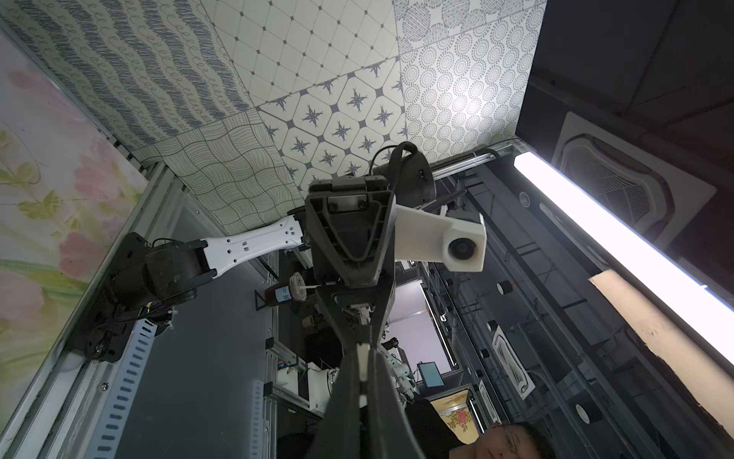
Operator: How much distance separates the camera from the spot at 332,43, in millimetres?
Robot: 534 mm
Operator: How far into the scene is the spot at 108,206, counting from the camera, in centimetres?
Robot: 45.2 cm
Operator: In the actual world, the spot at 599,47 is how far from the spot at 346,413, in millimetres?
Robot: 3424 mm
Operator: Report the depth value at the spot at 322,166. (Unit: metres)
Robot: 0.727 m
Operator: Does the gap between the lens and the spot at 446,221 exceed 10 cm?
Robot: yes
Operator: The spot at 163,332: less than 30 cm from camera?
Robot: no
